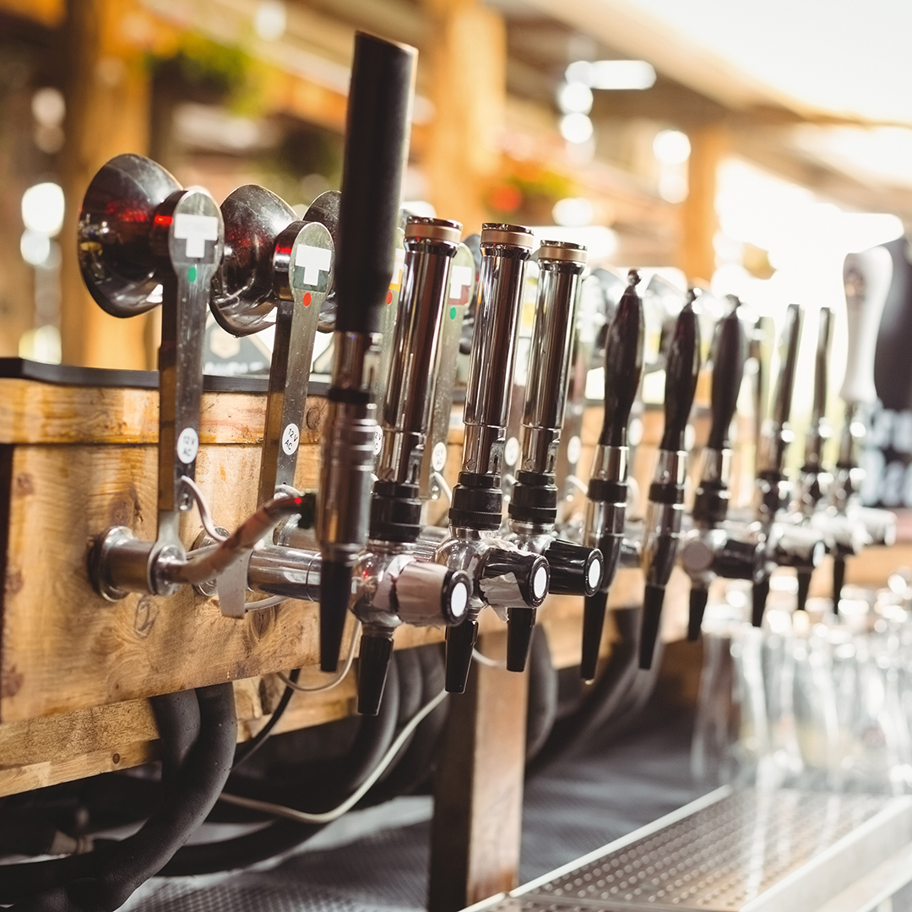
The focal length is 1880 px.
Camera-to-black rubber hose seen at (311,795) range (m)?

1.35

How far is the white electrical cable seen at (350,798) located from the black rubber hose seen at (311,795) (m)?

0.03

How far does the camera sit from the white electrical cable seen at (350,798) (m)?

1.36

